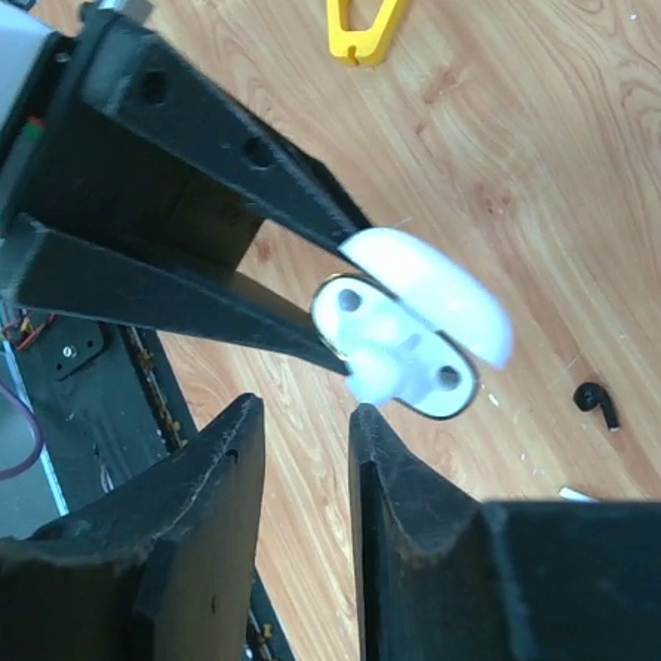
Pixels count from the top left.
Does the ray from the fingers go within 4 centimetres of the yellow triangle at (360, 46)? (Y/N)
N.
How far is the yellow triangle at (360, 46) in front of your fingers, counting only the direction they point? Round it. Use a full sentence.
The gripper's remaining advance to be level with the yellow triangle at (360, 46) is 35 centimetres.
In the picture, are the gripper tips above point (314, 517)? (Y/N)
Y.
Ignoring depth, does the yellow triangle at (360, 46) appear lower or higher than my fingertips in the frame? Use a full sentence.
The yellow triangle at (360, 46) is higher in the frame.
